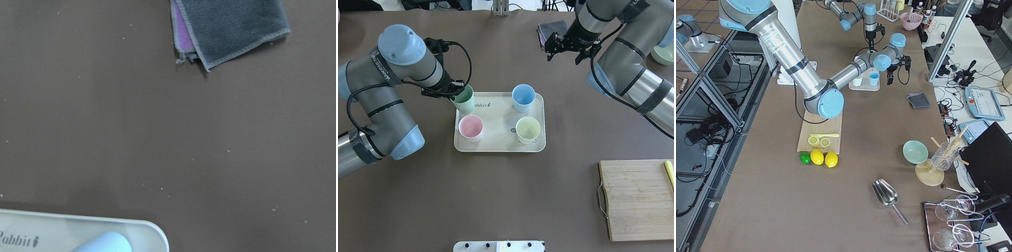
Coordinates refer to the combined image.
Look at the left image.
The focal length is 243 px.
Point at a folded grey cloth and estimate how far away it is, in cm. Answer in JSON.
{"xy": [231, 26], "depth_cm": 28.9}
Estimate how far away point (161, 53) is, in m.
0.315
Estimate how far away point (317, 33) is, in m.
0.278
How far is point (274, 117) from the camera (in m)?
0.285
